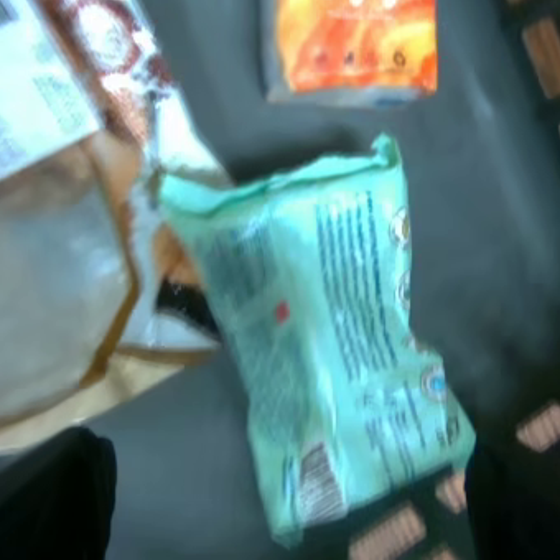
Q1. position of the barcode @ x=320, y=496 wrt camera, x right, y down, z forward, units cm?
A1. (0.9, 7.5, 17.4)

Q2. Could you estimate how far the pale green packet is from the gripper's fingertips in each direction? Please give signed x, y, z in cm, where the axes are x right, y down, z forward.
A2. (0.2, -4.1, 6.2)

